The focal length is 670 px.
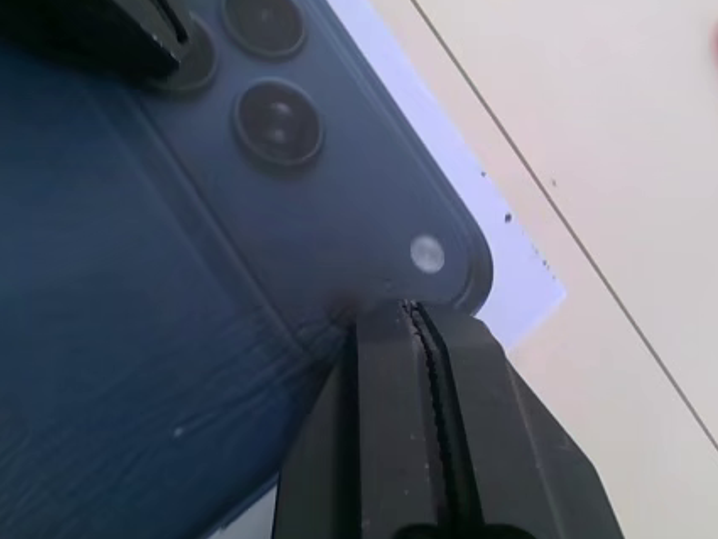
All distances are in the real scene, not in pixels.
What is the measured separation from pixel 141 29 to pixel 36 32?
0.049 ft

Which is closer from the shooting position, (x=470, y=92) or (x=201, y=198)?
(x=201, y=198)

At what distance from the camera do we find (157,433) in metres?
0.086

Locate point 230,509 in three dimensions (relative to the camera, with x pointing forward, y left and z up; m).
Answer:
(0.086, 0.017, -0.031)

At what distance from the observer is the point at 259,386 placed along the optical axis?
0.309ft

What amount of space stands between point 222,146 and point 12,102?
0.031m

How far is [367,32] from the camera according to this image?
13.8 cm

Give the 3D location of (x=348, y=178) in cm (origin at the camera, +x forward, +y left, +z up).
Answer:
(11.6, 0.2, 1.6)

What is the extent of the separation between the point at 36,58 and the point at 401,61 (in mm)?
70

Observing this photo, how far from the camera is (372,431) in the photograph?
0.213ft

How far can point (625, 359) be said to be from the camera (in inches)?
8.15

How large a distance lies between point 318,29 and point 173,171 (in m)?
0.047

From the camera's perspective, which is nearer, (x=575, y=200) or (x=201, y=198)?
(x=201, y=198)

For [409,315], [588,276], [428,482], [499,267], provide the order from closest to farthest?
[428,482] → [409,315] → [499,267] → [588,276]

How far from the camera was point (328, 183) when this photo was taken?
0.374 feet

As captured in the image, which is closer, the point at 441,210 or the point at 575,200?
the point at 441,210

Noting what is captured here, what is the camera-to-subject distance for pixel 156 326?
9.1 cm

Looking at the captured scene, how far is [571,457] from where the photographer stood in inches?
2.64

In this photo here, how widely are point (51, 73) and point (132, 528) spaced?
0.067 meters

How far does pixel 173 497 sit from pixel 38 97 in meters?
0.062

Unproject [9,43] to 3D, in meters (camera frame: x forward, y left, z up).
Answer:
(0.099, 0.052, 0.034)

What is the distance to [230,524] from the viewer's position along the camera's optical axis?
0.085 m

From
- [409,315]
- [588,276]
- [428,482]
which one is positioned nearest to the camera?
[428,482]
